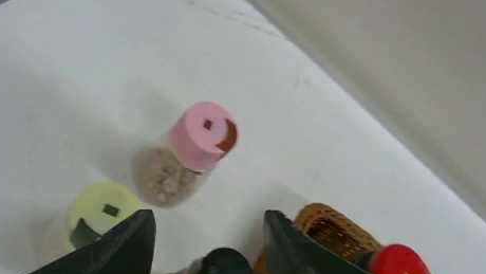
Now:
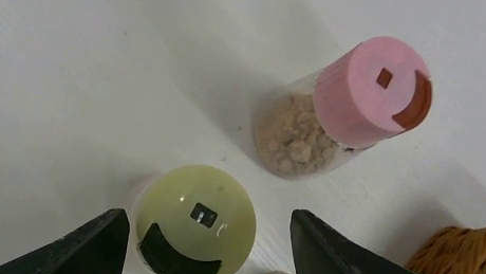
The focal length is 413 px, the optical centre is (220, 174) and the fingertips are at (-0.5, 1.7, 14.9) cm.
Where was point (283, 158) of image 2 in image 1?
[159, 192]
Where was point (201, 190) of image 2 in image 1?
[106, 196]
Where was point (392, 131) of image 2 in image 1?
[217, 153]
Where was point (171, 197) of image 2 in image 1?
[87, 202]
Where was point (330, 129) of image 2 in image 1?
[183, 162]
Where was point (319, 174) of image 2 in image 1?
[186, 199]
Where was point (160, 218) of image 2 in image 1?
[83, 215]
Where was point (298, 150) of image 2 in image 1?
[168, 185]
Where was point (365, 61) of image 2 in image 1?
[195, 116]
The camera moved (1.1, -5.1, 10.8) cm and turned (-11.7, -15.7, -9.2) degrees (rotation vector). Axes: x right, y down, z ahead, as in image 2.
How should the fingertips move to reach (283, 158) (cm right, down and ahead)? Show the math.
Match in image 1: (159, 192)
Lens distortion: small
Without the rotation = (159, 192) rotated by (11.7, 15.7, 9.2) degrees = (278, 106)
Parallax in y = 106 - 158 = -52 px
Pixels from centre = 106 - 174 = -68 px
Depth = (focal length · move down - pixels from centre · move ahead) / parallax = (413 · (-5.1) - (-68) · 10.8) / (-52) = (-2106.3 - (-734.4)) / (-52) = -1371.9 / (-52) = 26.4 cm
Right of the camera = (x - centre x) · depth / focal length = (283 - 220) · 26.4 / 413 = 4.0 cm
Down from the camera = (y - centre y) · depth / focal length = (158 - 174) · 26.4 / 413 = -1.0 cm
From the fingertips = (right, down, depth) - fingertips = (4.0, -1.0, 26.4) - (-0.5, 1.7, 14.9) = (4.5, -2.7, 11.5) cm
Between the fingers? no
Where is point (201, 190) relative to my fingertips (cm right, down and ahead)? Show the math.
Match in image 1: (106, 196)
Lens distortion: small
Without the rotation = (106, 196) rotated by (11.7, 15.7, 9.2) degrees = (226, 103)
Parallax in y = 103 - 190 = -87 px
Pixels from centre = 103 - 174 = -71 px
Depth = (focal length · move down - pixels from centre · move ahead) / parallax = (413 · (-5.1) - (-71) · 10.8) / (-87) = (-2106.3 - (-766.8)) / (-87) = -1339.5 / (-87) = 15.4 cm
Right of the camera = (x - centre x) · depth / focal length = (201 - 220) · 15.4 / 413 = -0.7 cm
Down from the camera = (y - centre y) · depth / focal length = (190 - 174) · 15.4 / 413 = 0.6 cm
From the fingertips = (right, down, depth) - fingertips = (-0.7, 0.6, 15.4) - (-0.5, 1.7, 14.9) = (-0.2, -1.1, 0.5) cm
Between the fingers? maybe
